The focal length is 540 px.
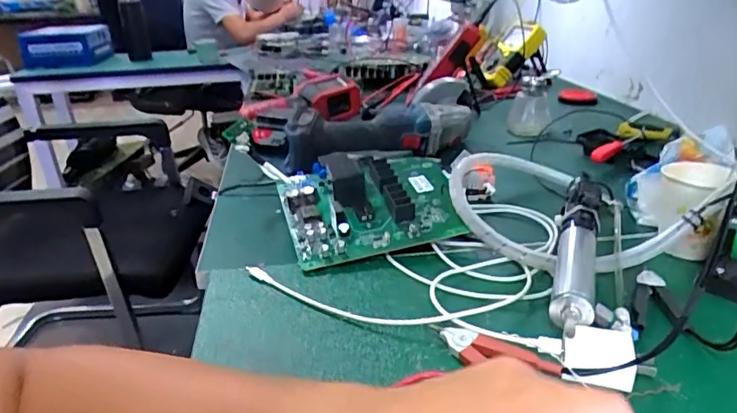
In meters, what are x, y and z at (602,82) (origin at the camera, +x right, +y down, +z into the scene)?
(0.564, -0.298, 1.301)

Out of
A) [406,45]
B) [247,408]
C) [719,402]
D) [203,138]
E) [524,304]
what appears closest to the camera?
[247,408]

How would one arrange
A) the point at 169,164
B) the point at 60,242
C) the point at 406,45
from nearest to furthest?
the point at 60,242 < the point at 169,164 < the point at 406,45

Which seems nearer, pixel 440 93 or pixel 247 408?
pixel 247 408

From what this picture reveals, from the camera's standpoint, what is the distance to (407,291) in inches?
19.56

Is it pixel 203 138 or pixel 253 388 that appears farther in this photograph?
pixel 203 138

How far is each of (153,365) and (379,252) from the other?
10.61 inches

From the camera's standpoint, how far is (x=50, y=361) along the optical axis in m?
0.318

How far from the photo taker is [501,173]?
2.315 feet

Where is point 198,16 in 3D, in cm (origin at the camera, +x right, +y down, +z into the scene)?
(-69.9, -78.2, 222.4)

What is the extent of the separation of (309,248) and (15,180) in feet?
4.154

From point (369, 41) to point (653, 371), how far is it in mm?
1822

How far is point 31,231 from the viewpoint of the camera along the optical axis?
106.5 centimetres

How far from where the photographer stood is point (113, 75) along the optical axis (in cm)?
163.7

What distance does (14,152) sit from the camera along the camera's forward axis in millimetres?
1420

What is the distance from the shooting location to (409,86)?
116.8 cm

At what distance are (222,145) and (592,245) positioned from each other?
2.252 meters

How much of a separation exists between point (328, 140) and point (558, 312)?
17.08 inches

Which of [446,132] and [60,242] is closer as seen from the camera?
[446,132]

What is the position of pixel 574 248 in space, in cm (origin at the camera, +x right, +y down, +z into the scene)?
(18.4, 3.8, 48.2)

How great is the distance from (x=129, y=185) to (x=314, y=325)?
161.2cm

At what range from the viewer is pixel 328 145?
74.2 cm

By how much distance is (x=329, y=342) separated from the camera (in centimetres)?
42.5
